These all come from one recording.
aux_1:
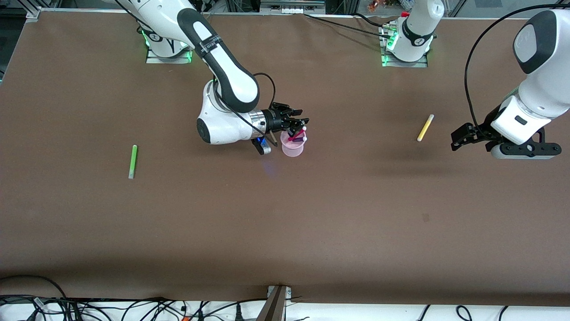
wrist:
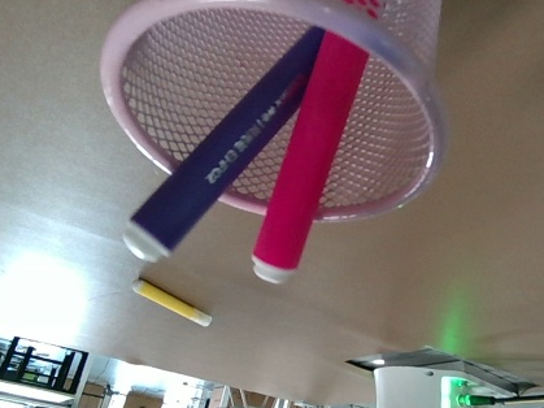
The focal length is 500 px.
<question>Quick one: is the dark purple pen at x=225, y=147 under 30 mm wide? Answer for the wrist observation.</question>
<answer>yes</answer>
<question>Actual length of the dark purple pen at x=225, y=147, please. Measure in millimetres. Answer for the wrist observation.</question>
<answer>approx. 76 mm</answer>
